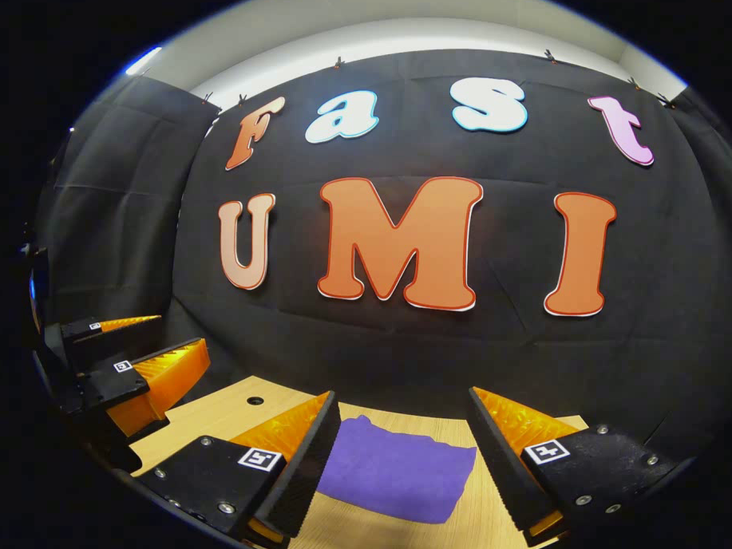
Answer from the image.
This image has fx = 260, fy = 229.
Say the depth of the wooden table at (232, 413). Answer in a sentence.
The z-distance from the camera to the wooden table at (232, 413) is 0.543 meters.
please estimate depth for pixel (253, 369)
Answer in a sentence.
Pixel (253, 369) sits 0.782 meters from the camera.
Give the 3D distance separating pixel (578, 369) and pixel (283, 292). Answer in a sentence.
The direct distance between pixel (578, 369) and pixel (283, 292) works out to 0.789 meters.
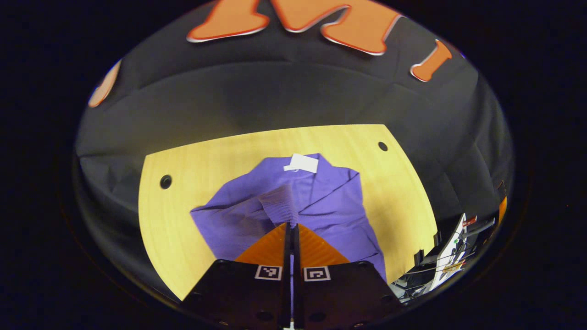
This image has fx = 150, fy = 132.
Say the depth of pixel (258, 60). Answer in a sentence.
The z-distance from the camera to pixel (258, 60) is 0.223 meters.
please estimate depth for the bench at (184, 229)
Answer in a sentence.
The bench at (184, 229) sits 0.303 meters from the camera.
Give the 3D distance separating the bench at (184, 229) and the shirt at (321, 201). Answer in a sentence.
The direct distance between the bench at (184, 229) and the shirt at (321, 201) works out to 0.415 meters.
